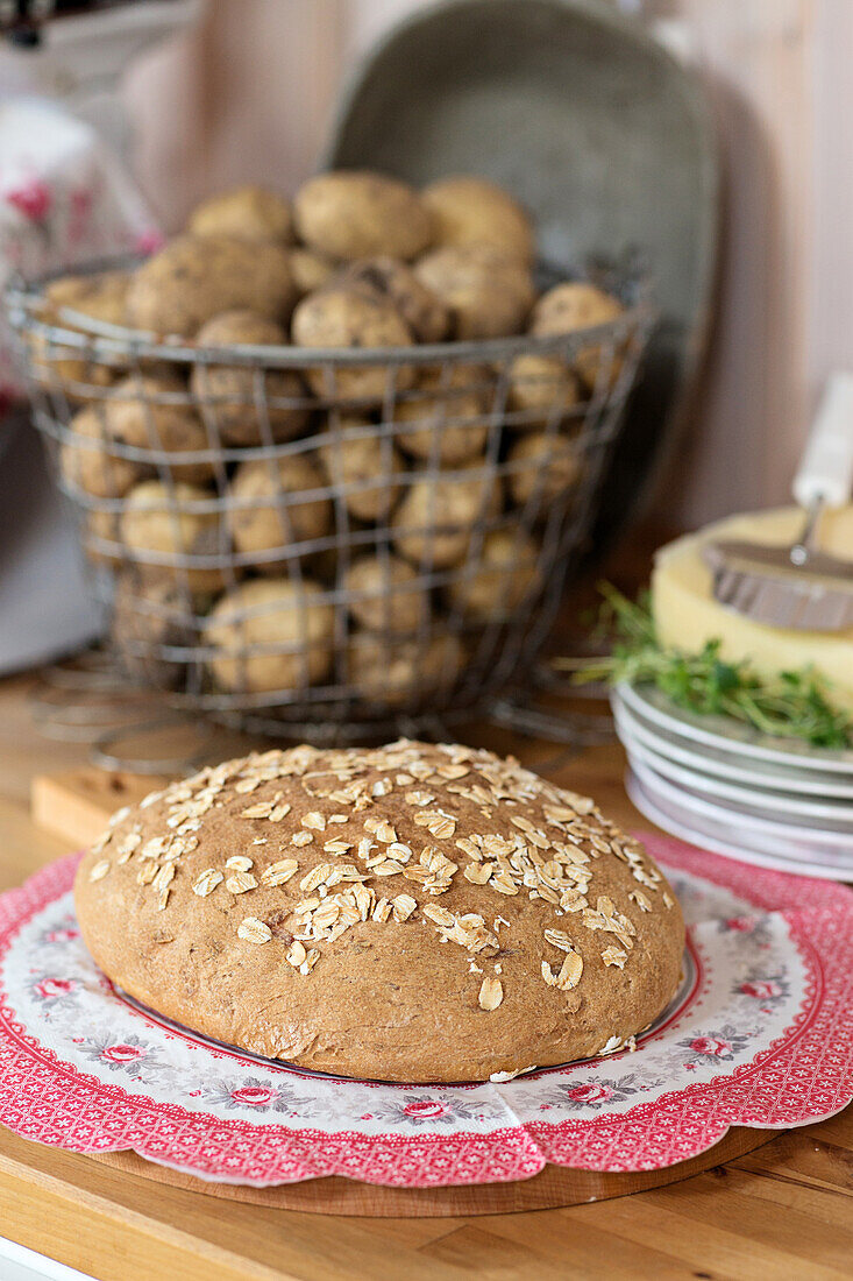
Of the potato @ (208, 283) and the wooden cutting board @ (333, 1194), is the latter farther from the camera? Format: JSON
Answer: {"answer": false}
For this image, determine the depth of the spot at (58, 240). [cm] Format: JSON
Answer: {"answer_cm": 128.4}
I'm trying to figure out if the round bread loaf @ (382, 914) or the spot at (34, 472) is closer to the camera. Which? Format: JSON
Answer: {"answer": "round bread loaf @ (382, 914)"}
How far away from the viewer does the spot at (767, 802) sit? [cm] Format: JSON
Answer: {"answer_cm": 96.7}
